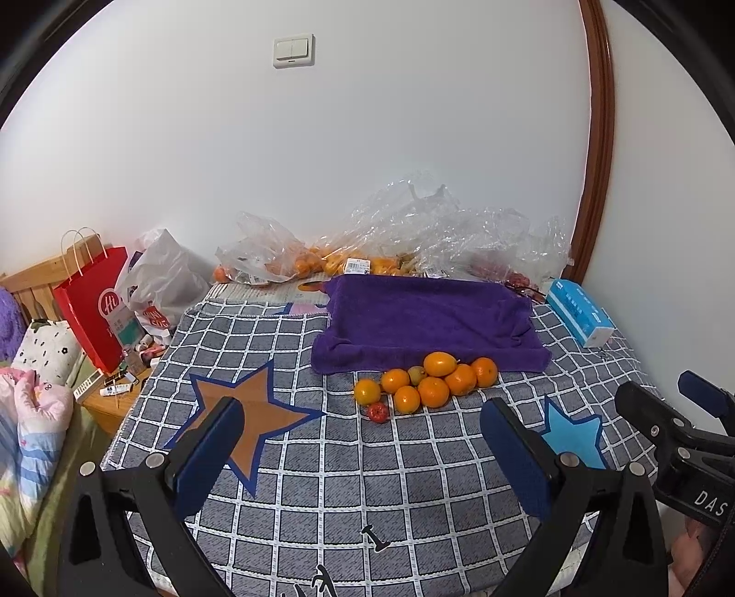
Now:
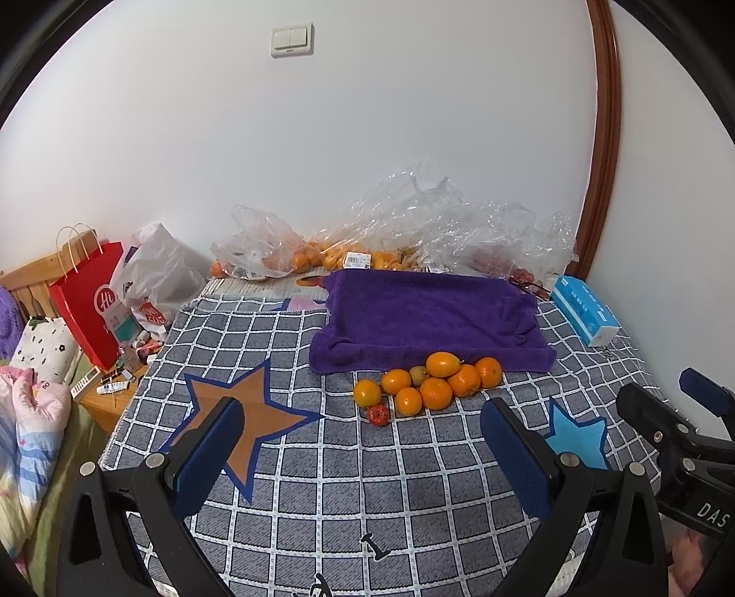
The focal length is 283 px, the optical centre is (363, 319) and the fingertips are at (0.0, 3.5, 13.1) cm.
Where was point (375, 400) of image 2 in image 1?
[374, 398]
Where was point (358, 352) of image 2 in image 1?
[357, 352]
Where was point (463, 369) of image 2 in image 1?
[460, 368]
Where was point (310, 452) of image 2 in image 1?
[312, 448]
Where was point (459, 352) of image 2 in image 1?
[456, 352]
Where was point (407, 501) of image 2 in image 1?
[406, 494]
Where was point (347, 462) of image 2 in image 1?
[347, 457]
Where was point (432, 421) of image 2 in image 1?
[429, 418]
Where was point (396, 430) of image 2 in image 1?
[395, 427]
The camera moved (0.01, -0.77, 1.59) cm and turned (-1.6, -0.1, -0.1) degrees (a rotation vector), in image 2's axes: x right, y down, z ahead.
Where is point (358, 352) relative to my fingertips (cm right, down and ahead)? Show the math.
Same point in image 1: (357, 352)
Lens distortion: small
Corrected for the turn = (357, 352) rotated by (1.6, 0.1, 0.1) degrees = (357, 344)
Parallax in y = 344 - 352 = -8 px, too small to triangulate
Depth by eye ≈ 35.3 cm
Right of the camera = (x - centre x) × depth / focal length = (358 - 363) × 35.3 / 283 = -0.6 cm
Down from the camera = (y - centre y) × depth / focal length = (352 - 319) × 35.3 / 283 = 4.1 cm
Offset = (right, down, depth) - fingertips = (-0.6, 4.1, 35.3) - (0.0, 3.5, 13.1) = (-0.6, 0.6, 22.2) cm
Between the fingers? no
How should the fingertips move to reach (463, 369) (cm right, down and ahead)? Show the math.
Same point in image 1: (460, 368)
Lens distortion: small
Corrected for the turn = (460, 368) rotated by (1.6, 0.1, 0.1) degrees = (460, 360)
Parallax in y = 360 - 369 = -9 px, too small to triangulate
Depth by eye ≈ 32.6 cm
Right of the camera ≈ 12.2 cm
Down from the camera ≈ 6.1 cm
Offset = (right, down, depth) - fingertips = (12.2, 6.1, 32.6) - (0.0, 3.5, 13.1) = (12.2, 2.6, 19.5) cm
Between the fingers? no
